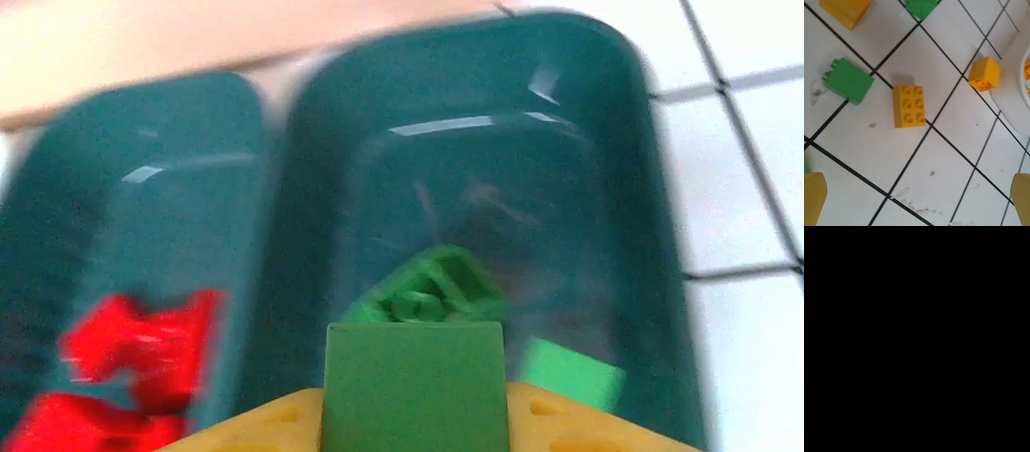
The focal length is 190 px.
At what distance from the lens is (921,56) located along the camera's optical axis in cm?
25.4

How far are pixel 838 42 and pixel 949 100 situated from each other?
16.0 cm

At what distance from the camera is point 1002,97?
0.978ft

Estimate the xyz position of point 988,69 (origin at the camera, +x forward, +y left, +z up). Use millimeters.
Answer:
(275, -105, 63)

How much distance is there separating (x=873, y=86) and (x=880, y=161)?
0.08 meters

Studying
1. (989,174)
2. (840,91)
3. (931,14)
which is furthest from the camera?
(989,174)

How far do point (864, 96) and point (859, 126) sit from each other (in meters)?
0.03

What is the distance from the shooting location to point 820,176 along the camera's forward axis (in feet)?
0.29

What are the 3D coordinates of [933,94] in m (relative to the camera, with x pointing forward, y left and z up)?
(0.257, -0.023, 0.026)

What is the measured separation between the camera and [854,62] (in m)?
0.20

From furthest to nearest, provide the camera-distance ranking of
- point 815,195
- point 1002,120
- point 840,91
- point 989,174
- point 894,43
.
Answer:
1. point 1002,120
2. point 989,174
3. point 894,43
4. point 840,91
5. point 815,195

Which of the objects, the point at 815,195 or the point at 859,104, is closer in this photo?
the point at 815,195

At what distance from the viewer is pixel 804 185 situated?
0.08m

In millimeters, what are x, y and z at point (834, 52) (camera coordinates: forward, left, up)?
(195, 86, 63)

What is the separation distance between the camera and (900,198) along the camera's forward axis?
21.4cm

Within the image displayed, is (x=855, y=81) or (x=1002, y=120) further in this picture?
(x=1002, y=120)

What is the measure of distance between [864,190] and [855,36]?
168mm

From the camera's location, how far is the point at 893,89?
0.729ft

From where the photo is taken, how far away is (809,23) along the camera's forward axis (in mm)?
186

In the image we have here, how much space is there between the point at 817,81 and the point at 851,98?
3.8 centimetres

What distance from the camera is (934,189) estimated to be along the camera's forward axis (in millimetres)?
239

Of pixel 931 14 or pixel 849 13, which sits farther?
pixel 931 14

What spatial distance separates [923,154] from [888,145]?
49mm
